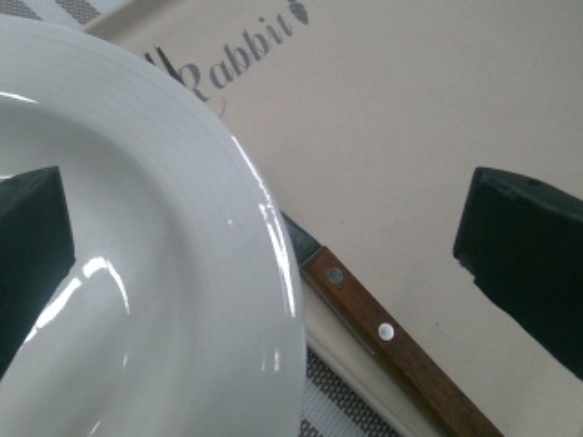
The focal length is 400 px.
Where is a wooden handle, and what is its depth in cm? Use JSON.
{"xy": [370, 323], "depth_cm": 14.4}
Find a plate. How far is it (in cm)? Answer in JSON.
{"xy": [163, 350], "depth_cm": 13.3}
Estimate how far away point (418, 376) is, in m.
0.14
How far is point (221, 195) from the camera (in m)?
0.13
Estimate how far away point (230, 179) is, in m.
0.14
